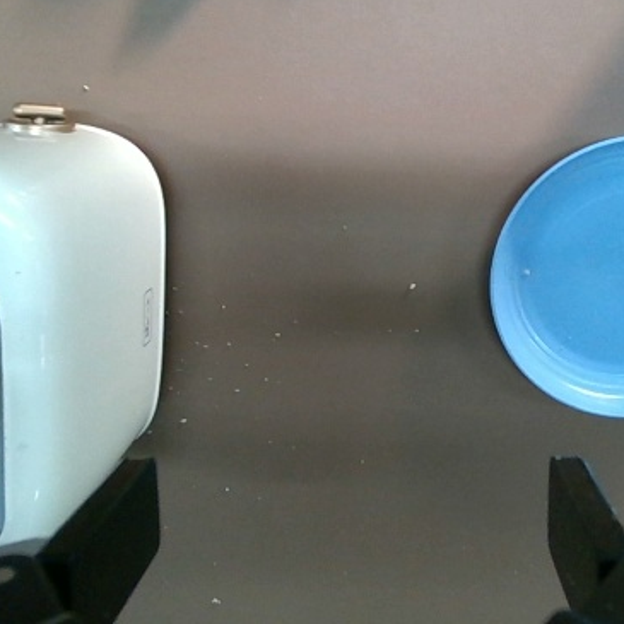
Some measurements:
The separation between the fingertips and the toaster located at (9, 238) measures 217 mm.
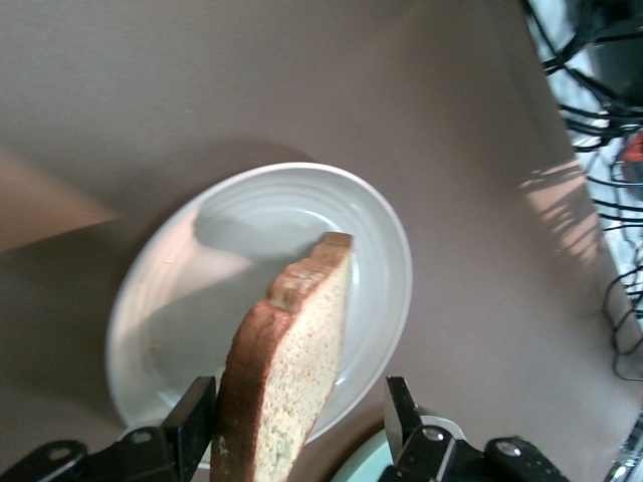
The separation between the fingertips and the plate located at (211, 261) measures 96 mm.
